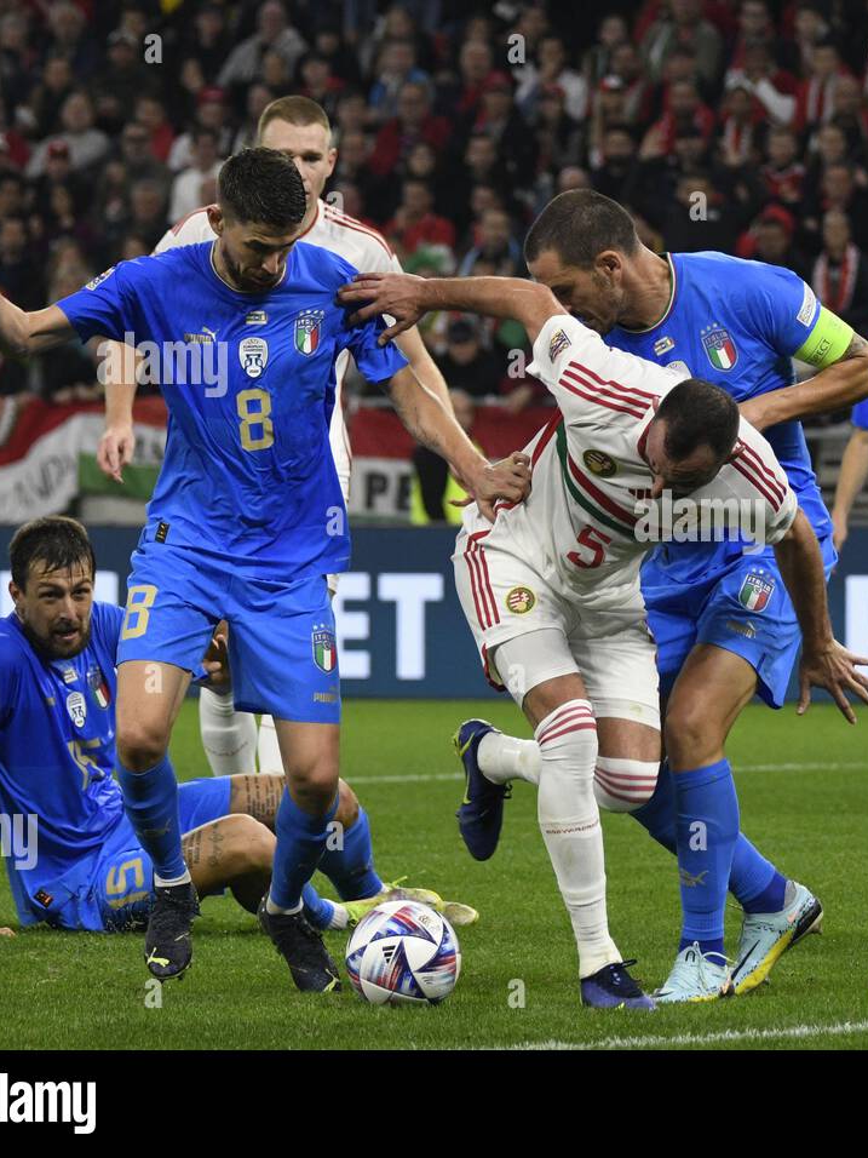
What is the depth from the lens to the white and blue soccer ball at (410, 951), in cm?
639.1
